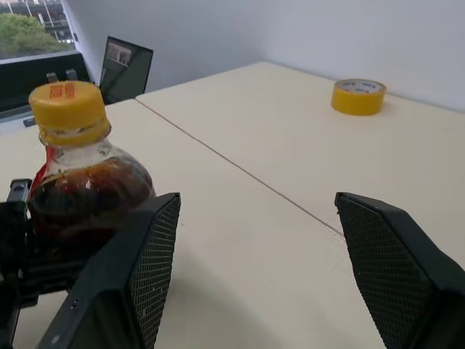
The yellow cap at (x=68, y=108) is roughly 29 millimetres across.
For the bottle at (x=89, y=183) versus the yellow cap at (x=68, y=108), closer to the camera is the yellow cap.
